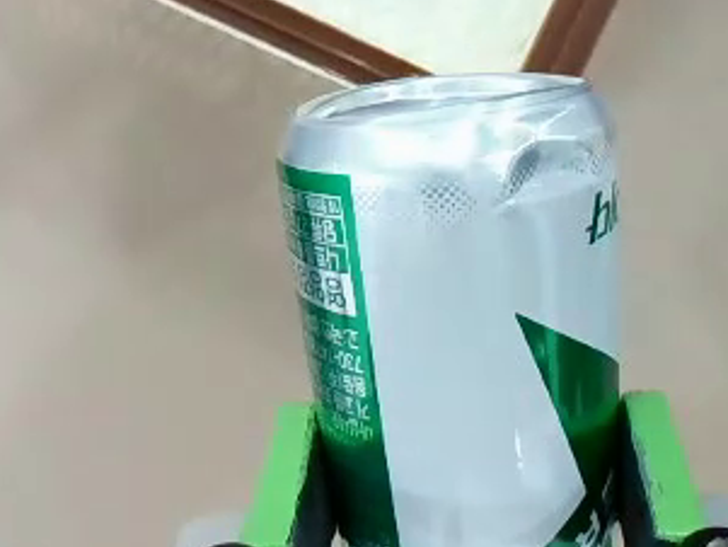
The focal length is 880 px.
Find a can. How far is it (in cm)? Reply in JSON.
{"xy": [453, 206], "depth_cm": 11.3}
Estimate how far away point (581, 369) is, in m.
0.124
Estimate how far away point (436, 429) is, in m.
0.120
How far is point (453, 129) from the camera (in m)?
0.113
